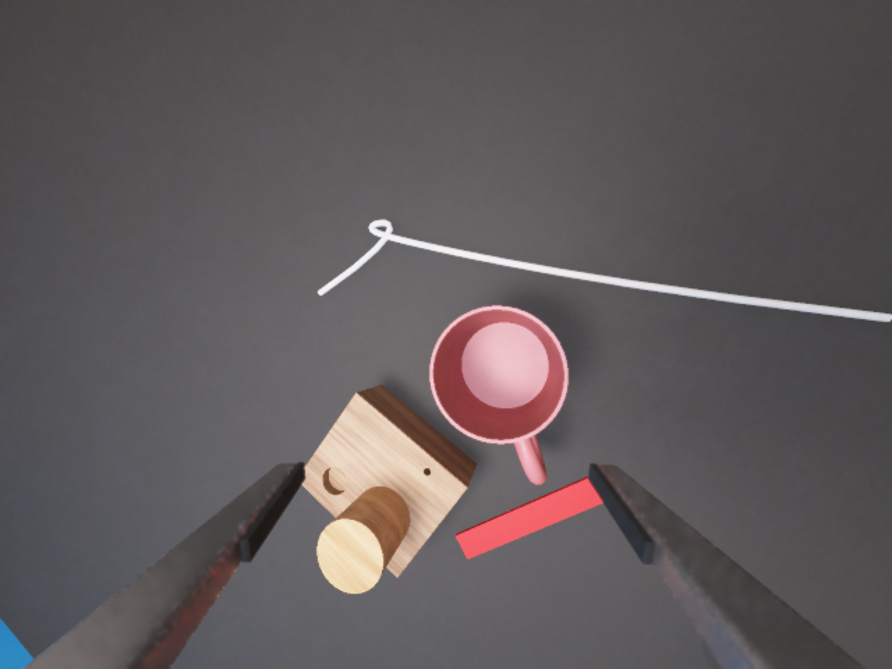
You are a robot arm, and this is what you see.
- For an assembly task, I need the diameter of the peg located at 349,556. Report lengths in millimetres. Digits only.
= 39
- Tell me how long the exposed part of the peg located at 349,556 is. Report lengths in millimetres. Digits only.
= 42
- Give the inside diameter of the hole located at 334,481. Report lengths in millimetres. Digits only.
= 19
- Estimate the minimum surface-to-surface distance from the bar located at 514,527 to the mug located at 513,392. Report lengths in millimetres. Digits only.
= 35
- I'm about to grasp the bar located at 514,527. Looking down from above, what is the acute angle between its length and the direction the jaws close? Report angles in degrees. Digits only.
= 29
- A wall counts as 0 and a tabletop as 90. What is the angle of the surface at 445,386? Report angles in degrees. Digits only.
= 2
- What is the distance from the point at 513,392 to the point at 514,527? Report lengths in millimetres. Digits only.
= 95
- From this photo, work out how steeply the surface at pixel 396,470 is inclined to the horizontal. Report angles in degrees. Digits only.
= 0
